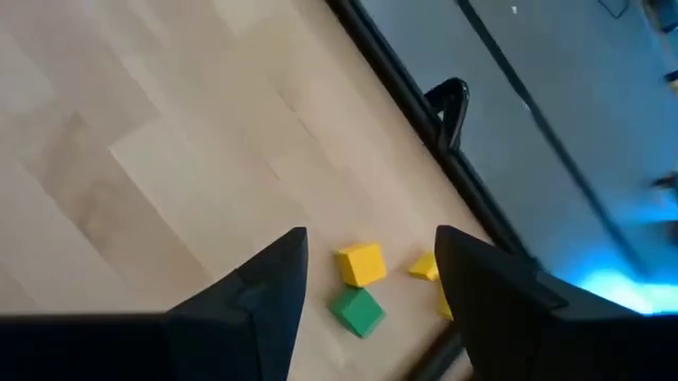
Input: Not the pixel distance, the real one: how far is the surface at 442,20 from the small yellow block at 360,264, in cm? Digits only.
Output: 154.2
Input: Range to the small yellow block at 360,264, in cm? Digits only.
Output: 29.4
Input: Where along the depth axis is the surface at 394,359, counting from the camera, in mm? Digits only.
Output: 326
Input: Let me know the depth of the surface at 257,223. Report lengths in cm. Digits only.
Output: 29.4
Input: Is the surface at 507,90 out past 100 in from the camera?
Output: No
